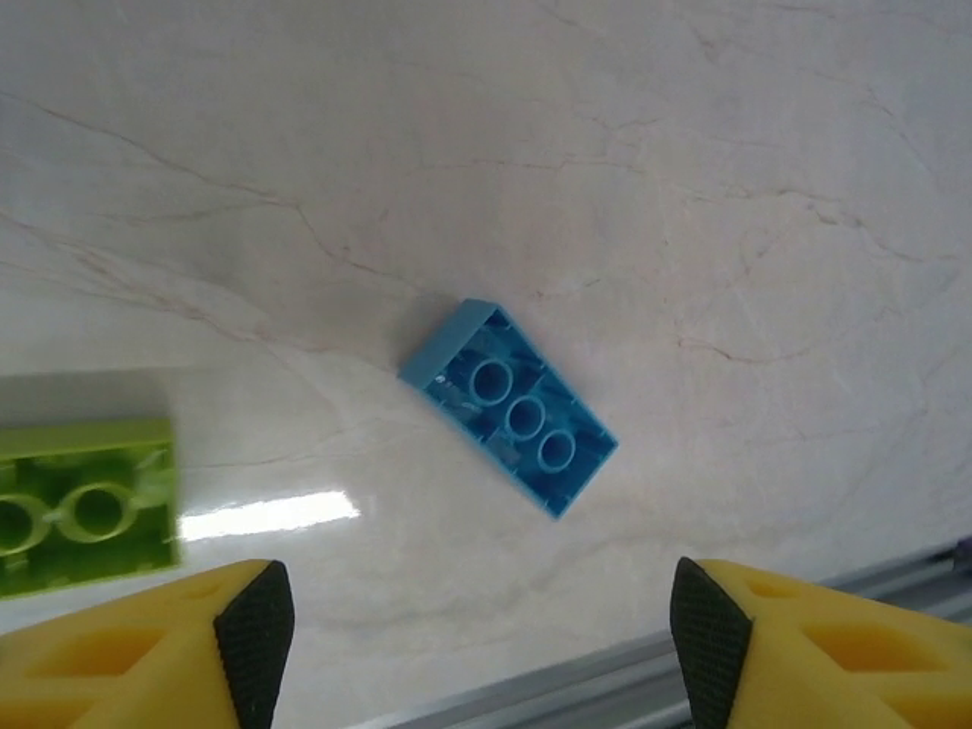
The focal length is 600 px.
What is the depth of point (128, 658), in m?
0.07
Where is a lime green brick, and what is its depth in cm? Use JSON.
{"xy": [84, 503], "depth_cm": 12.9}
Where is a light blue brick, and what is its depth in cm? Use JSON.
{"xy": [511, 404], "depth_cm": 16.6}
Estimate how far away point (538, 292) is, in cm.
19.1
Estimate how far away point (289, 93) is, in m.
0.15
